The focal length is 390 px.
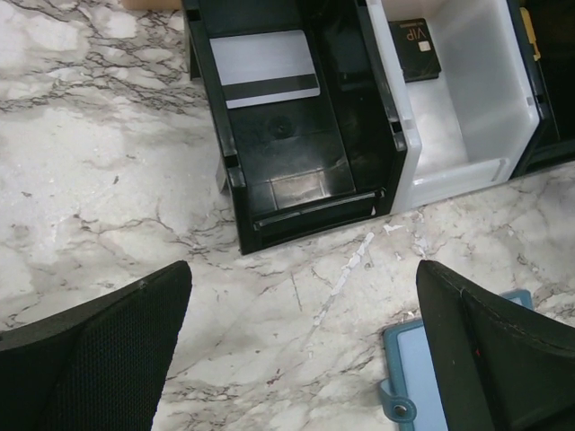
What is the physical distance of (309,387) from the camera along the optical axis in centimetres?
30.4

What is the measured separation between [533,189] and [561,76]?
11.6 centimetres

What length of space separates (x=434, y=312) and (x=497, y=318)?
0.135ft

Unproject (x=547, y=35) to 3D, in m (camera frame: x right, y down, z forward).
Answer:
(0.263, -0.183, 0.370)

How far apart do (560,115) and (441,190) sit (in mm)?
192

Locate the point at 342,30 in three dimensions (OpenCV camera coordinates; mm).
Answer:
(40, -134, 280)

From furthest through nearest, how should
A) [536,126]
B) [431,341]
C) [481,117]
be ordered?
[481,117], [536,126], [431,341]

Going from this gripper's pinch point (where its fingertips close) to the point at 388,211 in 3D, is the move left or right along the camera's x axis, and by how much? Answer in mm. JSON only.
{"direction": "right", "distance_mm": 72}

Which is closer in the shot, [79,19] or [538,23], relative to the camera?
[79,19]

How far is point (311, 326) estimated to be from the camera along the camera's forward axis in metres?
0.31

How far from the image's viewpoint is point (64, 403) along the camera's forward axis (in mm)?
78

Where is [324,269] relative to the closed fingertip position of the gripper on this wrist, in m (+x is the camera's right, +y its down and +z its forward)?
(0.024, 0.024, 0.167)

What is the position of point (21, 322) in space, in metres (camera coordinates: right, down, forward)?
(-0.174, 0.071, 0.269)

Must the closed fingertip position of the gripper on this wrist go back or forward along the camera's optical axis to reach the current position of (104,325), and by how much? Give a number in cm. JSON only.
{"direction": "back", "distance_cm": 5.7}

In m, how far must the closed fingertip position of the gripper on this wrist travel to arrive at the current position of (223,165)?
0.10

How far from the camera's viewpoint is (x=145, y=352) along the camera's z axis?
0.369ft

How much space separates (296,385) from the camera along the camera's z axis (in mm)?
303

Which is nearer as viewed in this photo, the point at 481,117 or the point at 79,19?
the point at 79,19

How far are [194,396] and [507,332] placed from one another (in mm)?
261

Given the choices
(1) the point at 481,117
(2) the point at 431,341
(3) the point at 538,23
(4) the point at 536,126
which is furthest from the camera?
(3) the point at 538,23

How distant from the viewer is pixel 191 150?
303 millimetres

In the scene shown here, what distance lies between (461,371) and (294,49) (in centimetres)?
28.8

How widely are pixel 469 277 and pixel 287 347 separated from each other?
17.8cm

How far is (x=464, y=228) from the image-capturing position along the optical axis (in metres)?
0.35

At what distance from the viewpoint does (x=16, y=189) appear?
277mm

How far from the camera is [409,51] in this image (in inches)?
13.61

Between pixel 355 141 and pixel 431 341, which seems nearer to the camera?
pixel 431 341
